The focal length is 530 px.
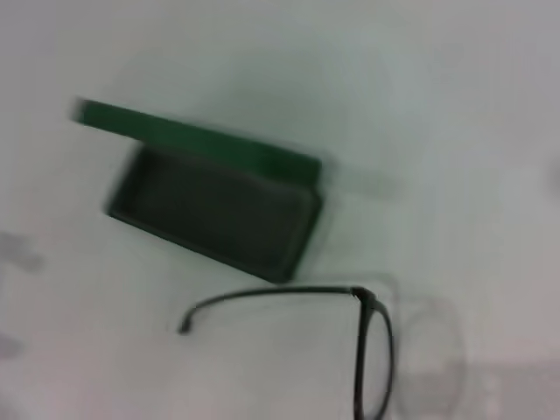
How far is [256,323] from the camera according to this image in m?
0.330

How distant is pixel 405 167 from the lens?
323 millimetres

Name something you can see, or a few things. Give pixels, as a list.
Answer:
- green glasses case (220, 197)

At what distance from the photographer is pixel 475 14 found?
1.115 feet

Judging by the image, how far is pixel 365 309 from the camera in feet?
1.005

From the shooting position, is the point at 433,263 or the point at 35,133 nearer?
the point at 433,263

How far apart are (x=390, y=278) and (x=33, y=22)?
0.461 meters

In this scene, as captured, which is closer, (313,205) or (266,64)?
(313,205)

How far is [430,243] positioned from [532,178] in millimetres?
65

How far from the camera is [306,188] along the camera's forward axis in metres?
0.331

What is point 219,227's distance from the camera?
1.154 feet

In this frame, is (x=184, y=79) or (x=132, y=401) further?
(x=184, y=79)

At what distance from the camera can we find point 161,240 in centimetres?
38.1

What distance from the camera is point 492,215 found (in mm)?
296

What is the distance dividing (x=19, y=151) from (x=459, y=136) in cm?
38.1

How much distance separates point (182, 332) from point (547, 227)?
0.228 meters

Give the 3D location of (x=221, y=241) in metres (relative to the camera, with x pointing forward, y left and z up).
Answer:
(0.348, 0.042, -0.020)

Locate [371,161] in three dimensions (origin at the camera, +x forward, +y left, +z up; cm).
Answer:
(33.4, -5.4, 3.2)
